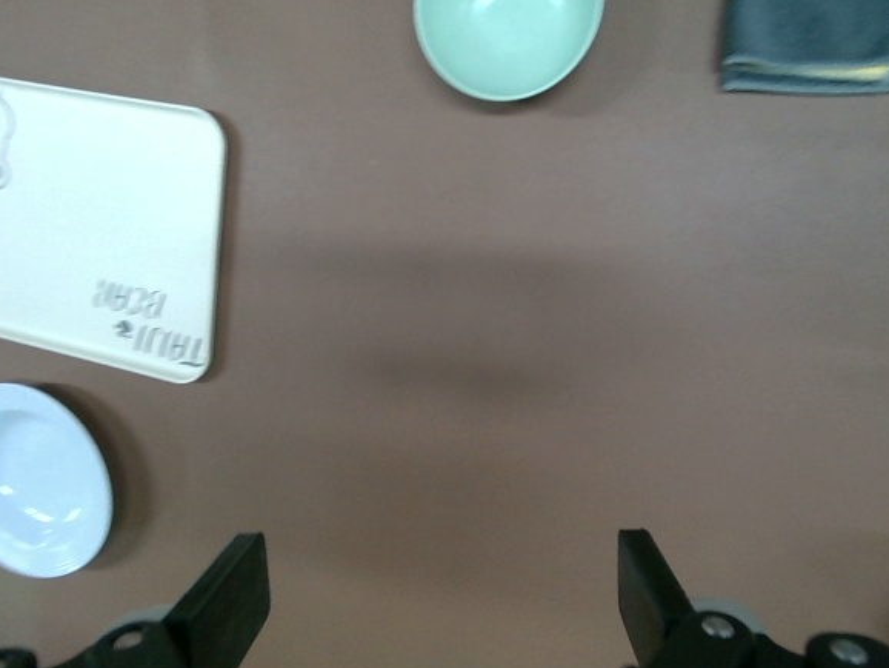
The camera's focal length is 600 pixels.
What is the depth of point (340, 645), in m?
0.61
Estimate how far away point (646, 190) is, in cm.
46.9
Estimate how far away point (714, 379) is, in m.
0.48
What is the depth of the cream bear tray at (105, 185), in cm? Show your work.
Real span ≈ 26.7 cm
Edge pixels: (90, 359), (108, 95)
Apparent span = √((108 − 90)² + (359 − 95)²) = 265 px
Depth = focal length × real span ÷ apparent span = 600 × 26.7 ÷ 265 = 60.5 cm
